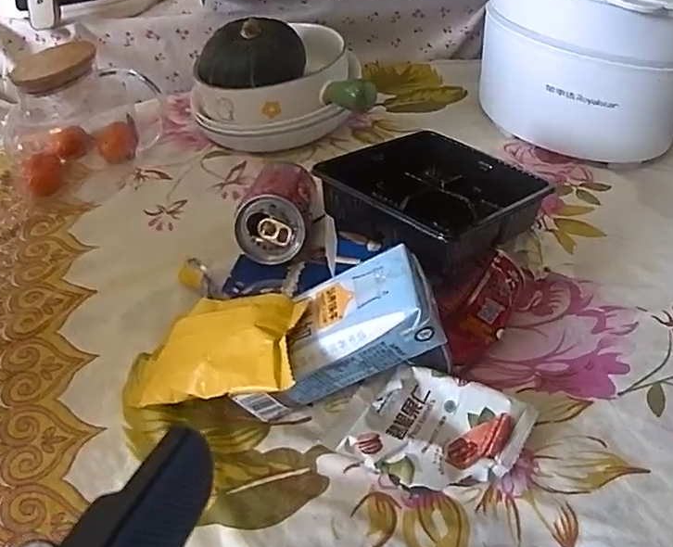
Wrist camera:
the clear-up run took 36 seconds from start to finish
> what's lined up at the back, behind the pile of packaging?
a glass jug, a bowl holding a dark green squash, a white pot
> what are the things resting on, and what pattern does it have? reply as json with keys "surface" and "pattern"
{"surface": "tablecloth", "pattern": "floral"}
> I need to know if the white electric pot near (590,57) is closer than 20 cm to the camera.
No.
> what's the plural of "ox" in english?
oxen
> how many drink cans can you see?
just one
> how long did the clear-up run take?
it took 36 seconds.
